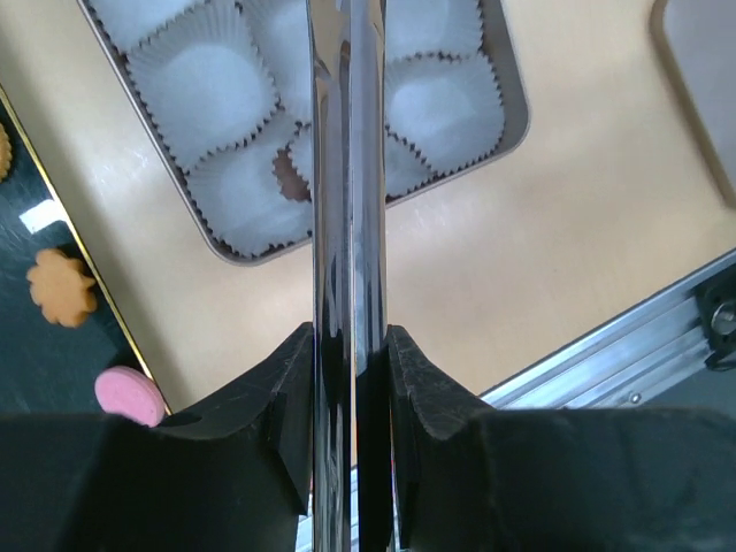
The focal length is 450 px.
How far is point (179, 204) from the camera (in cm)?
26.4
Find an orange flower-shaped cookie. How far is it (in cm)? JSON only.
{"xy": [60, 284], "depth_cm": 24.1}
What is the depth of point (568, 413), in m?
0.034
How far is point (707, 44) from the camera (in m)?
0.307
